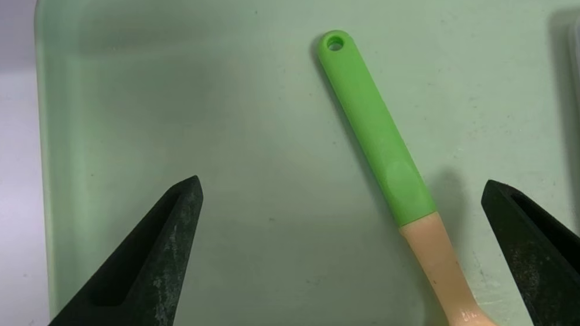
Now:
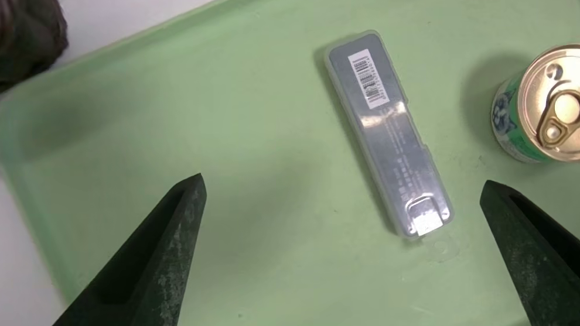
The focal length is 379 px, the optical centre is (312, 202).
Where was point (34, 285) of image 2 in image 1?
[25, 238]
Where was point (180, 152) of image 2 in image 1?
[297, 106]
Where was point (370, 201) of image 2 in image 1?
hidden
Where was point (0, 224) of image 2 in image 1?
[10, 135]
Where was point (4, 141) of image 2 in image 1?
[55, 17]
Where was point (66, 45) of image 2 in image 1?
out of view
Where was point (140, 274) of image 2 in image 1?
on the gripper
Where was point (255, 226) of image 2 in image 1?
[378, 257]
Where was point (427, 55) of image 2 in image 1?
out of view
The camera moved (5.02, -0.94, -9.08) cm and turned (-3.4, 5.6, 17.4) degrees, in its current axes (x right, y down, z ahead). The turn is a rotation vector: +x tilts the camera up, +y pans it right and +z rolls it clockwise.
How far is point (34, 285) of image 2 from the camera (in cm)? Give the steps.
Same point in image 1: (25, 238)
Lens distortion: small
Without the rotation = (25, 238) rotated by (3.4, -5.6, -17.4) degrees = (-11, 314)
Shift in x = -11 - 34 = -45 px
Pixels from centre = -11 - 312 = -323 px
Depth = (focal length * move right - pixels from centre * move ahead) / shift = (379 * 5.02 - (-323) * (-9.08)) / (-45) = (1902.58 - 2932.84) / (-45) = -1030.26 / (-45) = 22.9 cm
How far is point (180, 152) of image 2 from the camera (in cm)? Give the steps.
Same point in image 1: (297, 106)
Lens distortion: small
Without the rotation = (297, 106) rotated by (3.4, -5.6, -17.4) degrees = (227, 96)
Shift in y = 96 - 152 = -56 px
Pixels from centre = 96 - 202 = -106 px
Depth = (focal length * move down - pixels from centre * move ahead) / shift = (379 * (-0.94) - (-106) * (-9.08)) / (-56) = (-356.26 - 962.48) / (-56) = -1318.74 / (-56) = 23.5 cm
